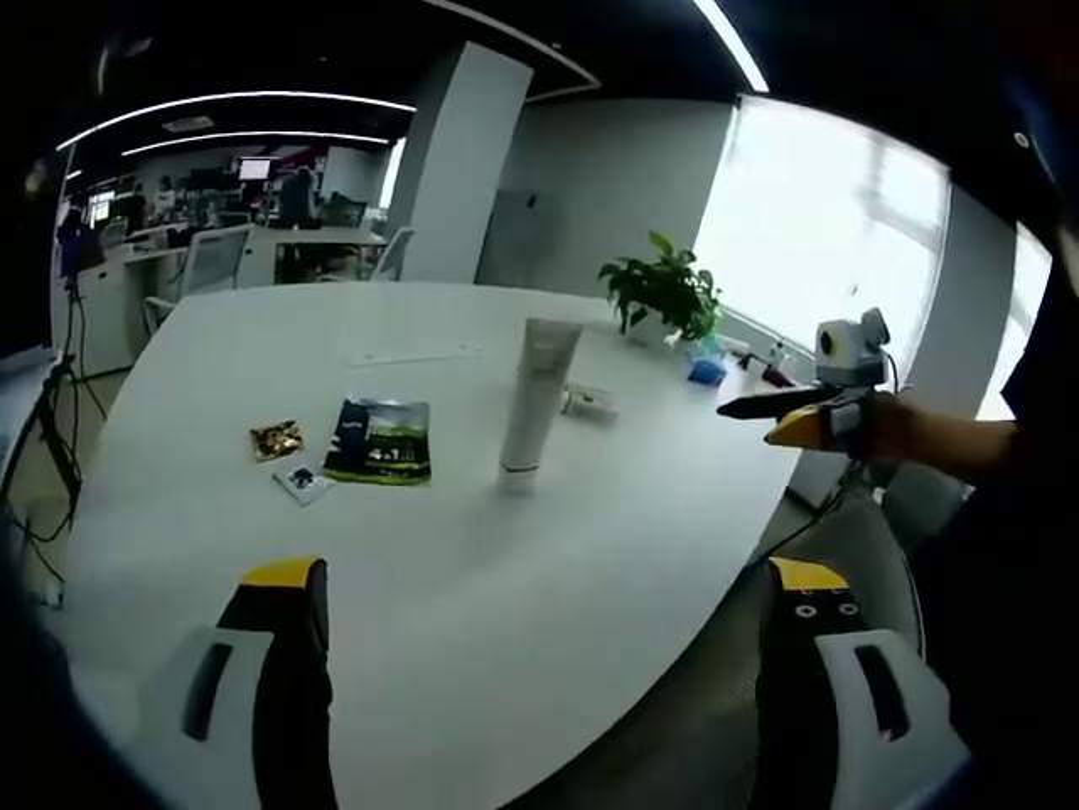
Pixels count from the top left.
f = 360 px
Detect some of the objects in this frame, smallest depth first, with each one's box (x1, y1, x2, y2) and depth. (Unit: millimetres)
- small white packet: [273, 462, 336, 506]; 289 mm
- white squeeze tube: [499, 319, 582, 493]; 303 mm
- gold wrapped snack: [250, 420, 303, 461]; 313 mm
- small white packet: [561, 383, 617, 420]; 551 mm
- blue plastic packet: [688, 356, 727, 386]; 915 mm
- green potted plant: [599, 231, 720, 346]; 992 mm
- gray office chair: [369, 228, 415, 282]; 1829 mm

